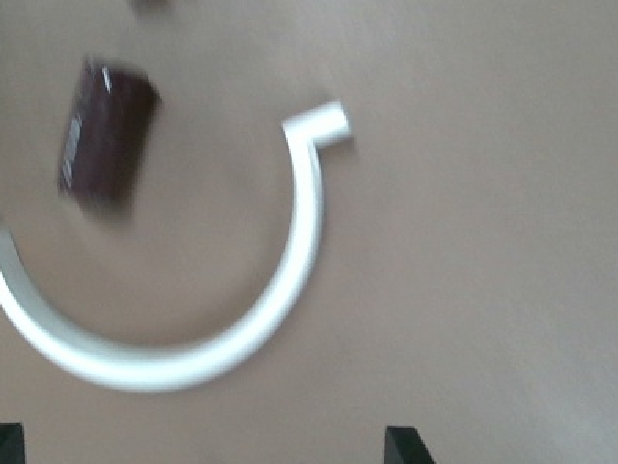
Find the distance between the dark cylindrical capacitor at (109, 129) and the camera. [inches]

Its depth is about 10.2 inches.

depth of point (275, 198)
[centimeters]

Estimated at 27.8 centimeters.

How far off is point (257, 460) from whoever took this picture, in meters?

The depth is 0.286 meters.

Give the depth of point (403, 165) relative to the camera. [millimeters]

271 millimeters or so.

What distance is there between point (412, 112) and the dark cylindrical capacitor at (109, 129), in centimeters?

About 13.2 centimeters.

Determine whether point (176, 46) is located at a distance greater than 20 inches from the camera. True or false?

False

